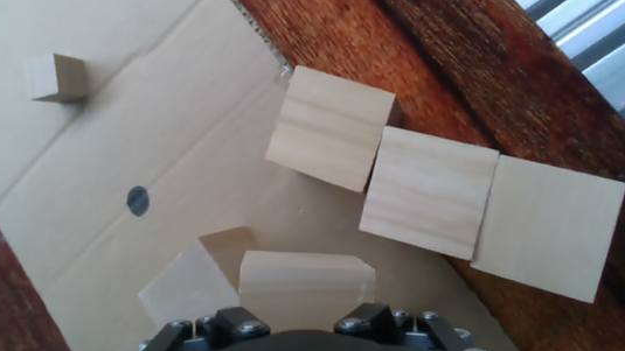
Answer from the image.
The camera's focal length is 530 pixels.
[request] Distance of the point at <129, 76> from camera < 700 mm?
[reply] Yes.
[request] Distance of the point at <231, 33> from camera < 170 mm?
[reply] No.
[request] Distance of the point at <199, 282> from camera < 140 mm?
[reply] No.
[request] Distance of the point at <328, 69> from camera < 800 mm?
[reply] Yes.
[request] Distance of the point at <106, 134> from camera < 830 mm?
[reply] Yes.
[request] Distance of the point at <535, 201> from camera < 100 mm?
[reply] No.
